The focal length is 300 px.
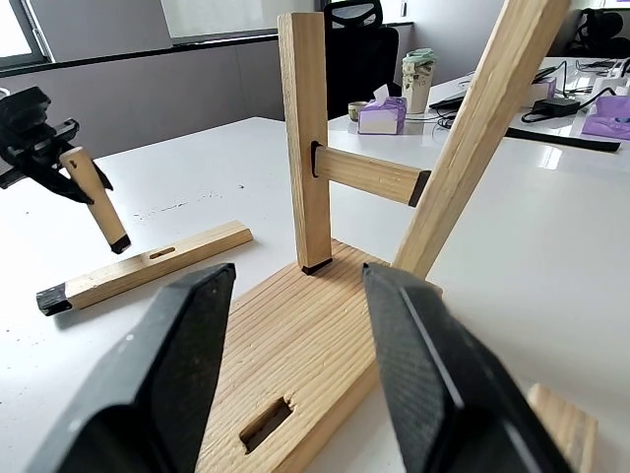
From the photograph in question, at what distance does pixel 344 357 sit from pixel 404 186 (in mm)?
126

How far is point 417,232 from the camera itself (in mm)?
199

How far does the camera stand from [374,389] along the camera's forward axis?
216 mm

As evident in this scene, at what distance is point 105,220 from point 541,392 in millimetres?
407

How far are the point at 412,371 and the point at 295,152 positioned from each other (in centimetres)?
21.5

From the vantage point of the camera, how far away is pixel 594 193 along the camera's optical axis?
406 millimetres

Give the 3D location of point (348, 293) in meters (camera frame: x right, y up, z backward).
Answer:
(0.035, -0.034, -0.261)

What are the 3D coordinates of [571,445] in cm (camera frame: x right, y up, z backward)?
(14.3, -10.4, -16.0)

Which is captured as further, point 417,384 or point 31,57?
point 31,57

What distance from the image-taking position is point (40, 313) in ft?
1.020

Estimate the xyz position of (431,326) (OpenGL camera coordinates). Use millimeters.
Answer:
(26, -16, -64)

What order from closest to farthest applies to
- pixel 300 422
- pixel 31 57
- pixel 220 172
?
pixel 300 422 → pixel 220 172 → pixel 31 57

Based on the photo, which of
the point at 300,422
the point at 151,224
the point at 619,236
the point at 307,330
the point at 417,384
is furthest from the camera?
the point at 151,224

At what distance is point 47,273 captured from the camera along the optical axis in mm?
369

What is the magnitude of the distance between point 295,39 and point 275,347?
223 mm

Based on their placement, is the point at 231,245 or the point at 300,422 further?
the point at 231,245

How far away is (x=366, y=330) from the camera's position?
0.748 feet

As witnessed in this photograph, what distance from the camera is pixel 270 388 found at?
19.7cm

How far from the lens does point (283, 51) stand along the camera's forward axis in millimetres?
222

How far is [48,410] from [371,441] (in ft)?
0.789

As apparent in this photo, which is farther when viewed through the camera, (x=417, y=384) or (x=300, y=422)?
(x=300, y=422)

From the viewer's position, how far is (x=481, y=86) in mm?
149

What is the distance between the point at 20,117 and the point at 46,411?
10.38 inches
